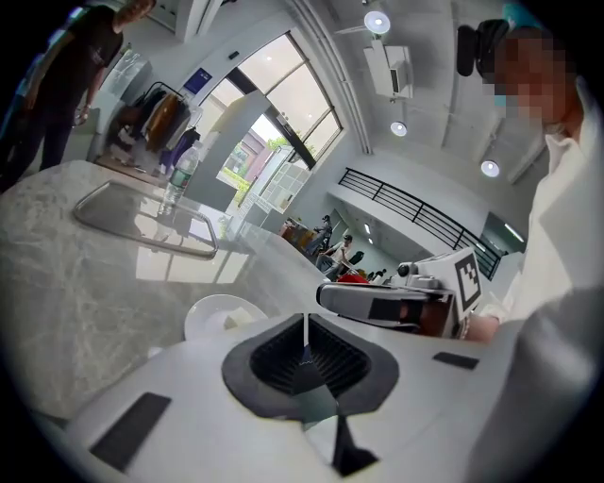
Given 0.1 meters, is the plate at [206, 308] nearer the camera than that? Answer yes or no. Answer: no
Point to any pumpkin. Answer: I don't see any pumpkin in this image.
